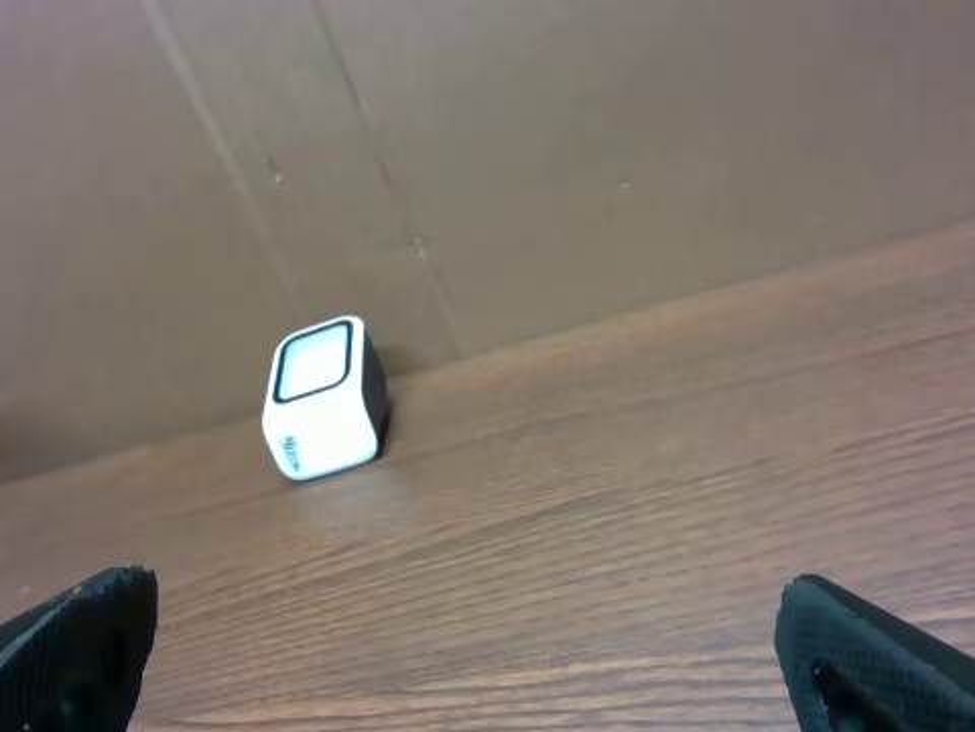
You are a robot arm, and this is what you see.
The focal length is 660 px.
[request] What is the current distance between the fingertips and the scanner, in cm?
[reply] About 44.5 cm
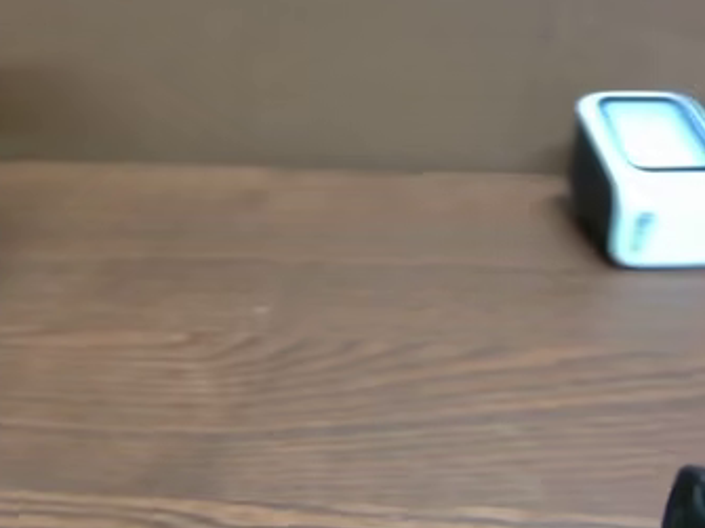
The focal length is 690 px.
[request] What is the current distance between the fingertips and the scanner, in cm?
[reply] About 44.3 cm
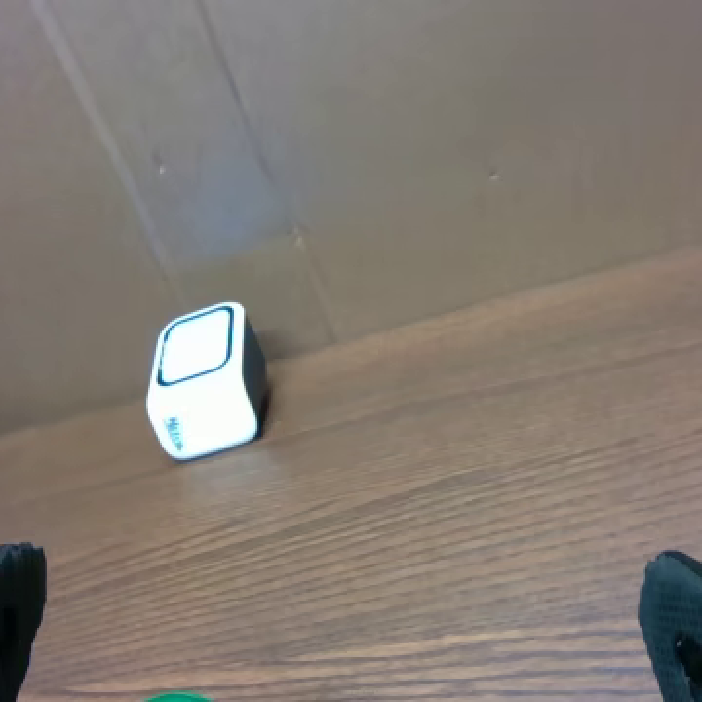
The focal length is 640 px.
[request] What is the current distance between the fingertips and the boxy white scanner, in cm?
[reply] About 44.6 cm
